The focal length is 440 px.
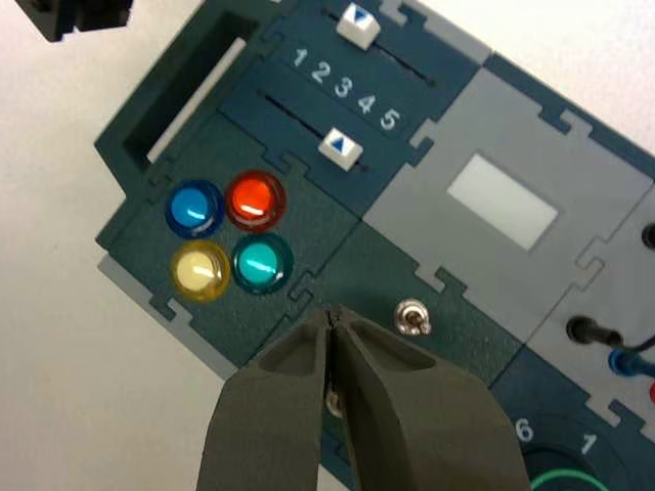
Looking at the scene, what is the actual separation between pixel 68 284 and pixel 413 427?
0.33 m

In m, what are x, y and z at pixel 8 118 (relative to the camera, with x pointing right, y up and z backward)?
(-0.262, 0.105, -0.340)

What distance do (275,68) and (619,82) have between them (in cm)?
24.0

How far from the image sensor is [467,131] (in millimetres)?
227

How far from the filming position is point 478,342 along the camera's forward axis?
219 millimetres

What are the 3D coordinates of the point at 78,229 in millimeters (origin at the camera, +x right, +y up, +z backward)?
(-194, 12, -327)

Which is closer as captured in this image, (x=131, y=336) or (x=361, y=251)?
(x=361, y=251)

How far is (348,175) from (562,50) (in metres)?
0.20

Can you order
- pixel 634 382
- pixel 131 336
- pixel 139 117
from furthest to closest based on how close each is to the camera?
pixel 131 336, pixel 139 117, pixel 634 382

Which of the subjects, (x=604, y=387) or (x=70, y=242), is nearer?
(x=604, y=387)

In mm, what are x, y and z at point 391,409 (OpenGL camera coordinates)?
(11, -28, -76)

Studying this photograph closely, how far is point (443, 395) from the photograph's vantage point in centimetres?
7.9

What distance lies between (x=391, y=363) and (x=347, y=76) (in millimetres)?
182

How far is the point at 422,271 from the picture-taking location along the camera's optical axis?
224 mm

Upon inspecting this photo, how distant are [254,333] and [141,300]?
6.6 centimetres

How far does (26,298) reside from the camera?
12.91 inches

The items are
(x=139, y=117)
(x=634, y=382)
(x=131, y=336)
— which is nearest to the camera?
(x=634, y=382)

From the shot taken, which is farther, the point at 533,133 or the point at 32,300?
the point at 32,300

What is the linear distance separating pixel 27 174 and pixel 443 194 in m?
0.32

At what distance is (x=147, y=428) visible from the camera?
0.32m

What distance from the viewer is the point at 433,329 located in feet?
0.73

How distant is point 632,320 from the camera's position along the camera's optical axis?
0.21 metres

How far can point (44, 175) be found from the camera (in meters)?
0.33
